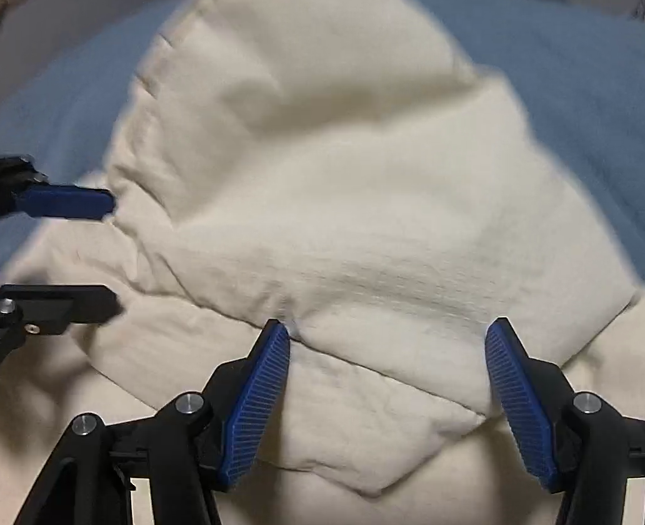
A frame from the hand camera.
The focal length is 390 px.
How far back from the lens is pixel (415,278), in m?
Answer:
0.127 metres.
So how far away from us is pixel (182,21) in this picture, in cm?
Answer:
15.9 centimetres.
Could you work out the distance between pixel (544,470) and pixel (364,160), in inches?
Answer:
5.0 inches.
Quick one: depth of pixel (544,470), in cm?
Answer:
6.0 centimetres.
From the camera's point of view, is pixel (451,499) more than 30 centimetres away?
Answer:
No.
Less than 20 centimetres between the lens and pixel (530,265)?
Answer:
Yes.
